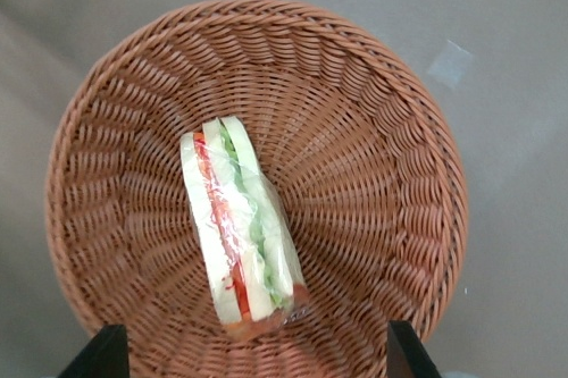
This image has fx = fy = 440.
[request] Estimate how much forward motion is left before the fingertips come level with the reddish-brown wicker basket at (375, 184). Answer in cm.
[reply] 17.2 centimeters.
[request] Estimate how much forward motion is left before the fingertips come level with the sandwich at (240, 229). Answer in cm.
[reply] 9.5 centimeters.
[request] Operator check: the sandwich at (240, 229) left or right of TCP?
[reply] Left.
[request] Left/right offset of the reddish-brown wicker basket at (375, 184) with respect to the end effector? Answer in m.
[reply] Right by 0.079 meters.
